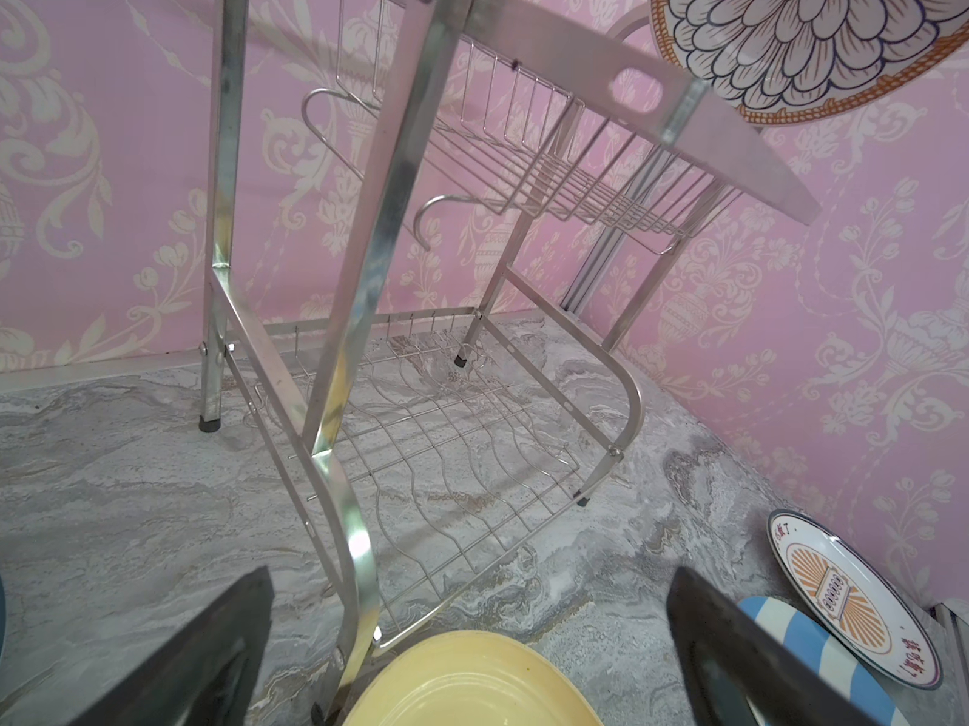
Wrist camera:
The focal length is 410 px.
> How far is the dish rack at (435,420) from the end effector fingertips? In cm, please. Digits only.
38.2
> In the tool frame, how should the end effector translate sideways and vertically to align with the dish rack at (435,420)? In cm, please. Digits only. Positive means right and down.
-4.0, 18.7
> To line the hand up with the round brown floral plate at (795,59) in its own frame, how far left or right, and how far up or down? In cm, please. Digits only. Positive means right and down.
21.8, -13.2
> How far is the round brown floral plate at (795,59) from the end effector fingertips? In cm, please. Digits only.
36.7
